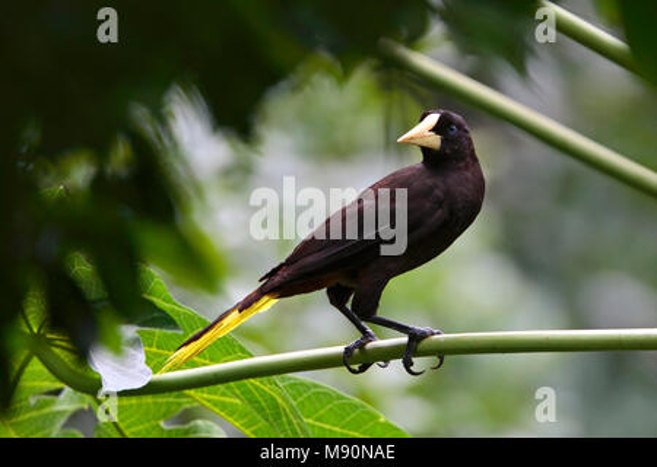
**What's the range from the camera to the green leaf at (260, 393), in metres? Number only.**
1.45

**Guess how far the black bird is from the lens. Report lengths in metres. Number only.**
1.44

